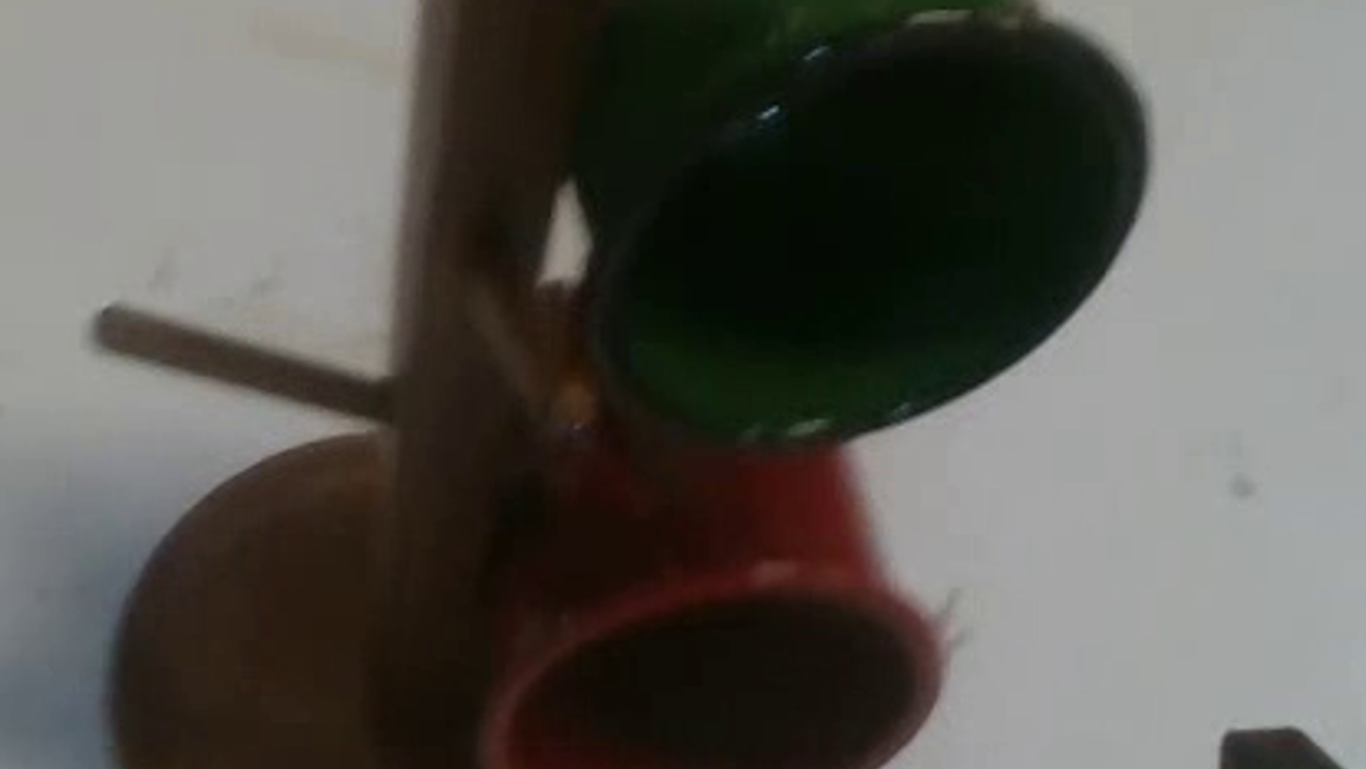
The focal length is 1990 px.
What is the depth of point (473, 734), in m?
0.494
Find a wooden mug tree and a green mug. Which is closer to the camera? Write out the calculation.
Wooden mug tree: pixel (305, 638), depth ≈ 51.1 cm
Green mug: pixel (856, 176), depth ≈ 34.8 cm
Depths: 34.8 < 51.1
Closer to the camera: green mug
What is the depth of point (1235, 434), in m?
0.581
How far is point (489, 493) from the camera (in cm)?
40.5
